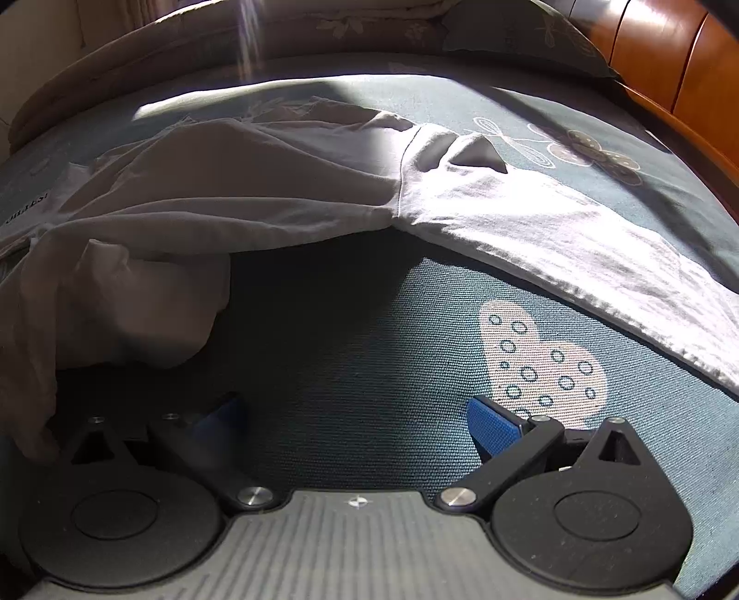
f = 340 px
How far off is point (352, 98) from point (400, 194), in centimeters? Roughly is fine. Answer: Point (400, 194) and point (352, 98) sit about 27 cm from each other.
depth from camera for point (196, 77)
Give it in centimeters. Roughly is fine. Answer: From where the picture was taken, point (196, 77) is about 62 cm away.
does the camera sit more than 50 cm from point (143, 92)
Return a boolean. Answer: true
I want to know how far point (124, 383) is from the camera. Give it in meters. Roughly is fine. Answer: Measured from the camera, point (124, 383) is 0.16 m away.
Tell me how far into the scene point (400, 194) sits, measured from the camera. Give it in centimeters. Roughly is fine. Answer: Point (400, 194) is at a depth of 23 cm.
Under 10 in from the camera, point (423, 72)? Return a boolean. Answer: false
